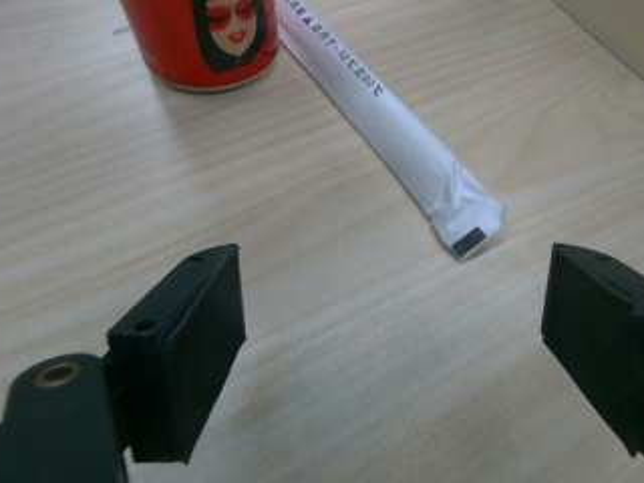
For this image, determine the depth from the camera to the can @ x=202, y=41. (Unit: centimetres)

16

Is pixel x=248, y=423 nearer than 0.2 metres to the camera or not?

yep

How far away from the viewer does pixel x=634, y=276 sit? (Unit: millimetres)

74

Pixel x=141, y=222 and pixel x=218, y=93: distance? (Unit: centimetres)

7

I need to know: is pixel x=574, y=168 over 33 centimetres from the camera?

nope

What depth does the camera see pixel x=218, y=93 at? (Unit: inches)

7

